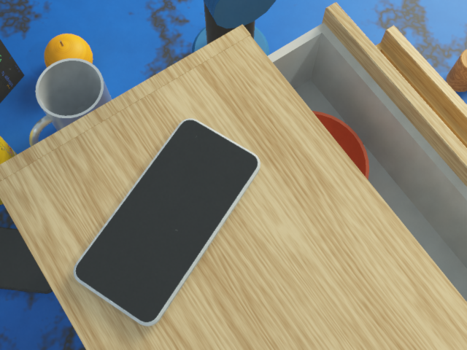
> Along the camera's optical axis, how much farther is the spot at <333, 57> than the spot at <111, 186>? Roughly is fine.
0.10 m, approximately.
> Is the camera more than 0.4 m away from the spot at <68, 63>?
yes
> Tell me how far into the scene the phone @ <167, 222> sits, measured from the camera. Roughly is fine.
Maybe 0.42 m.
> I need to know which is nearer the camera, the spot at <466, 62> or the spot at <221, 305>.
It looks like the spot at <221, 305> is nearer.
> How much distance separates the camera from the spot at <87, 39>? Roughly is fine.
It's 0.79 m away.
